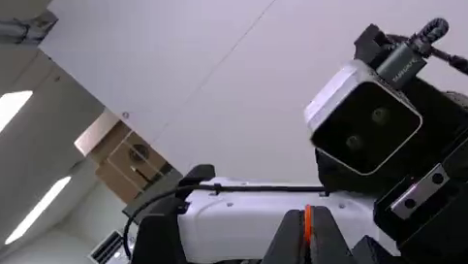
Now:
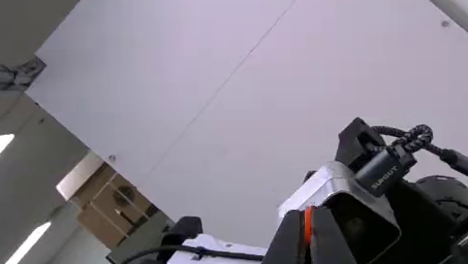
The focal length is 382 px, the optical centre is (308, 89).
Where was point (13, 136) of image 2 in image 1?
[31, 93]
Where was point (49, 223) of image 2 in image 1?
[69, 177]
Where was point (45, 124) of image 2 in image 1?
[61, 82]
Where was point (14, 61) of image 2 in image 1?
[25, 15]
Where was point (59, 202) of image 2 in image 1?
[78, 157]
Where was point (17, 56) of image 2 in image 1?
[29, 10]
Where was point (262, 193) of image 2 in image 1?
[274, 153]
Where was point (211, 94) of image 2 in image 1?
[225, 52]
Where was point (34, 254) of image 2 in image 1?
[56, 205]
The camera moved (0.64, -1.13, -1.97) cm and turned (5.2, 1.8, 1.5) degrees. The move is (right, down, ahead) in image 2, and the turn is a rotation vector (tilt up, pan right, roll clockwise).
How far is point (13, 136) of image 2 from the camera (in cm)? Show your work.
Match in image 1: (31, 93)
Lens distortion: too large to triangulate
Depth ≈ 264.7 cm
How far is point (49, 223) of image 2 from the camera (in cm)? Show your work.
Match in image 1: (69, 177)
Lens distortion: small
Corrected for the turn = (69, 177) rotated by (-5.2, -1.8, -1.5) degrees = (48, 223)
Disparity in x = 48 − 49 = -1 px, too small to triangulate
Depth ≈ 423.6 cm
